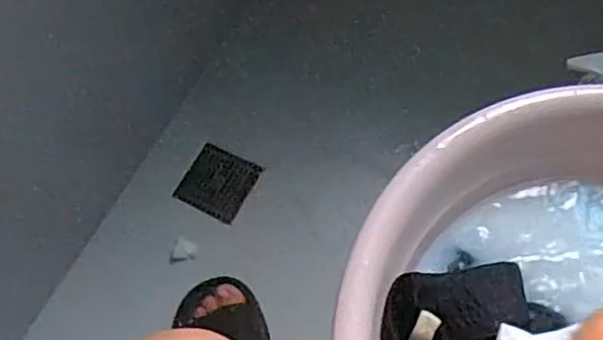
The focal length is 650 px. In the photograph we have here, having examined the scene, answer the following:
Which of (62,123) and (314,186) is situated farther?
(314,186)

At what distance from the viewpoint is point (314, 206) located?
0.94 m

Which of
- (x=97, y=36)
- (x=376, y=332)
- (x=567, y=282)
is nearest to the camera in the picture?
(x=376, y=332)

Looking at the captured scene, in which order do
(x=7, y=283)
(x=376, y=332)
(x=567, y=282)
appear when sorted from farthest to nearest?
(x=7, y=283), (x=567, y=282), (x=376, y=332)

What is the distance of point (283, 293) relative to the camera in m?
0.89

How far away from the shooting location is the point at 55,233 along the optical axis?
835 millimetres

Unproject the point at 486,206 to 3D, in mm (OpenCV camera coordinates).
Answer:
(148, 30, 519)

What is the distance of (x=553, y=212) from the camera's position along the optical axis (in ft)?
1.68

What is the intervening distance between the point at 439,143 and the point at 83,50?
1.897ft

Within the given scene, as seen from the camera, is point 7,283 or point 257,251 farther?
point 257,251

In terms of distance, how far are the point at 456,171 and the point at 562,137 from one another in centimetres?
8.9

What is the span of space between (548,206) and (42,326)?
2.052 feet

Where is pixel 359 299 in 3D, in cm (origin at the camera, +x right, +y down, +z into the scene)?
(3.8, 8.5, 42.8)

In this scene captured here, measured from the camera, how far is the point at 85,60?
0.87 metres

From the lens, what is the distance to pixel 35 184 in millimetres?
825

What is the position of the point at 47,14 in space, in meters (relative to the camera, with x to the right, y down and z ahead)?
(-0.327, -0.200, 0.827)

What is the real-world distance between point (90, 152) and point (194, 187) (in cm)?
14.9

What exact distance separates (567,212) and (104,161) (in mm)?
612

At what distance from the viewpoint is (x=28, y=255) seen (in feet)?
2.67

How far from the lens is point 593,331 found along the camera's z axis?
0.28 m

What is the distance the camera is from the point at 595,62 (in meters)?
0.72

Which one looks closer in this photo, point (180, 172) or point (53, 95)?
point (53, 95)
